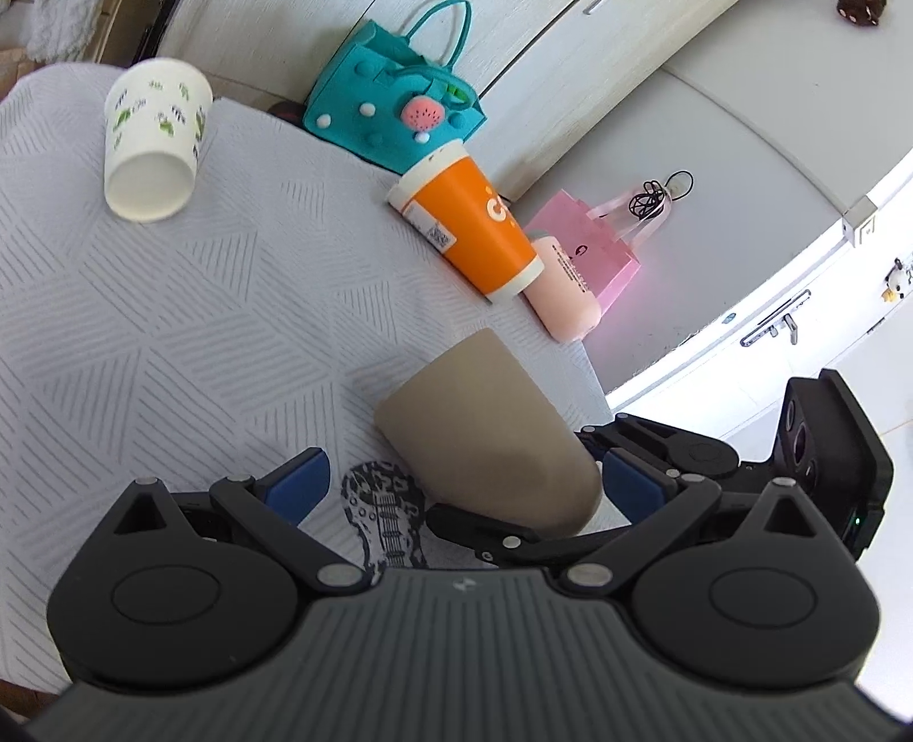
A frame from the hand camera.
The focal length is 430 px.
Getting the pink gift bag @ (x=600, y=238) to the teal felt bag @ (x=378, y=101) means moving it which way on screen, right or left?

left

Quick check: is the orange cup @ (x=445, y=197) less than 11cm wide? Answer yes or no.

yes

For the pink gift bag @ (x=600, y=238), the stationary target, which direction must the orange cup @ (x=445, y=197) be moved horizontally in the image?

right

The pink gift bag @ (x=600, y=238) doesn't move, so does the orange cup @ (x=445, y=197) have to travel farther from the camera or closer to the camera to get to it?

farther

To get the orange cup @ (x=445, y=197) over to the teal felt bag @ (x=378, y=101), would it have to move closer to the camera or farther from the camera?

farther

